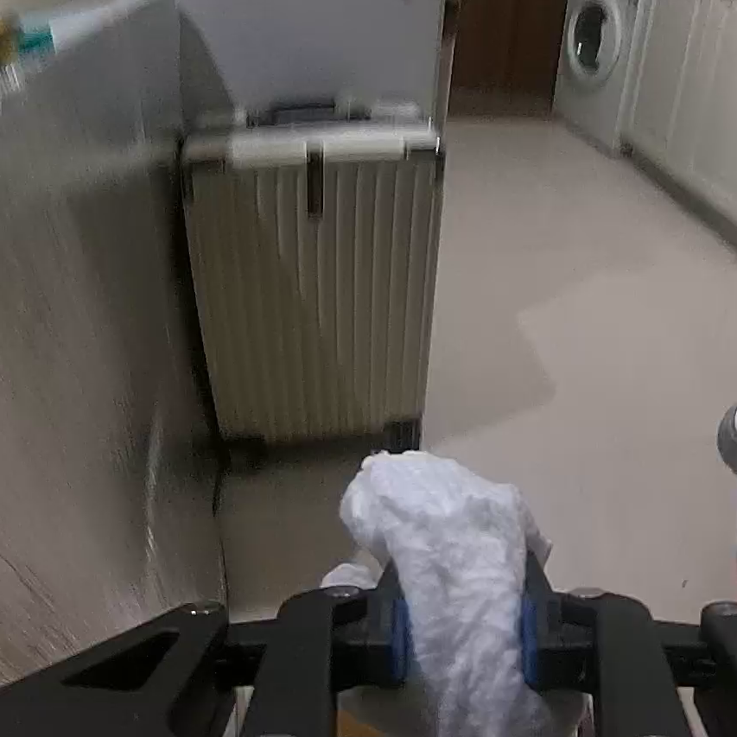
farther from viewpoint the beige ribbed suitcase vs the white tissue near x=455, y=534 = beige ribbed suitcase
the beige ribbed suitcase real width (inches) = 13.2
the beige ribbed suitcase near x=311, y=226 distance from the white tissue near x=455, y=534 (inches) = 29.3
